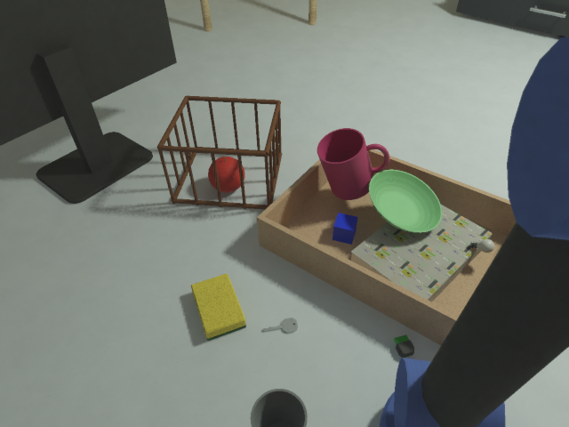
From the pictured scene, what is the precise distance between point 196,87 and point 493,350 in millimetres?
1133

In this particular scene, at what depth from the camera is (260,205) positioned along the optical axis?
88.5 centimetres

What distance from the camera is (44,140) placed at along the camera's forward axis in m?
1.085

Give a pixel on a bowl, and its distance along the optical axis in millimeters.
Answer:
(404, 201), 834 millimeters

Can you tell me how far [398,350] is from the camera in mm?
654

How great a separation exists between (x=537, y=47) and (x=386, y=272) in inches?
45.32

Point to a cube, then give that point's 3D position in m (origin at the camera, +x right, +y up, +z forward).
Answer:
[345,228], at (0.112, -0.027, 0.796)

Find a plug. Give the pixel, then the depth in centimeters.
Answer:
(404,346), 65.3 centimeters

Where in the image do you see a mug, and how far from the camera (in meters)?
[352,171], 0.779 meters

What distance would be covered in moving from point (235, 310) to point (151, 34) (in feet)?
2.142

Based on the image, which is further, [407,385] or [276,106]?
[276,106]

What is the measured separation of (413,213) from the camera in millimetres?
822

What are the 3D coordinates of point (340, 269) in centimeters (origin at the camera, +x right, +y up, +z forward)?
(9.2, -9.3, 71.3)

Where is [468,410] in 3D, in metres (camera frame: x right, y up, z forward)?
(0.172, -0.184, 0.405)

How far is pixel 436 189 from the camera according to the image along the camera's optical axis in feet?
2.826

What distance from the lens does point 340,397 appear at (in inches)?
24.26

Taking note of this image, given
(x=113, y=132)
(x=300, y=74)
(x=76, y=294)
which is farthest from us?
(x=300, y=74)

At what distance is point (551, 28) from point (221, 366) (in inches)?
60.02

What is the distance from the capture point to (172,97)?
48.26 inches

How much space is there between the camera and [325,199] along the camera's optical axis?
0.907 meters

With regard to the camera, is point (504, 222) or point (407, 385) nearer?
point (407, 385)
